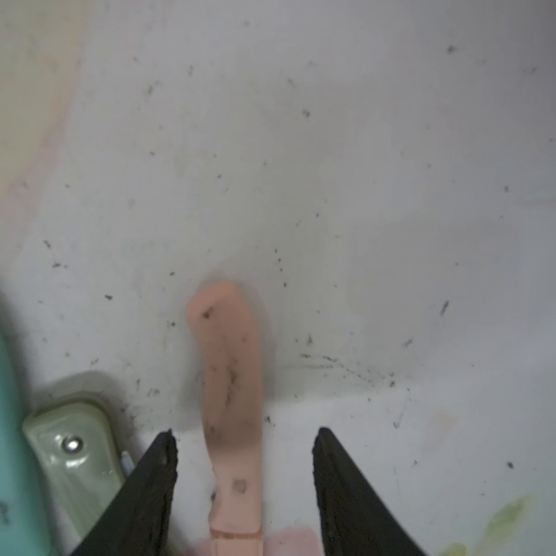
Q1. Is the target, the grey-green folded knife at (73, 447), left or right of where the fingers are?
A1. left

